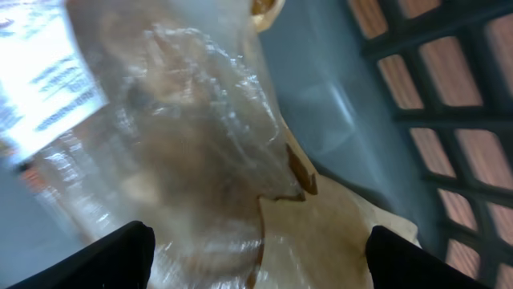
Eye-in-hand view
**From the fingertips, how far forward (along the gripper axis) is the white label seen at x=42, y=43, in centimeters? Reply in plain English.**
Depth-wise, along the approach, the white label seen at x=42, y=43 lies in front of the fingers by 2.0 centimeters.

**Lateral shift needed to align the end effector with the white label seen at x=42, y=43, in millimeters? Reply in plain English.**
Measured left/right from the fingertips, the white label seen at x=42, y=43 sits 70 millimeters to the left.

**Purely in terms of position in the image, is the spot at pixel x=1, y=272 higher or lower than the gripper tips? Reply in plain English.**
In the image, the spot at pixel x=1, y=272 appears lower than the gripper tips.

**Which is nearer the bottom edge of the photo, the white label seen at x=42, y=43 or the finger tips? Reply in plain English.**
The finger tips are closer to the bottom edge than the white label seen at x=42, y=43.

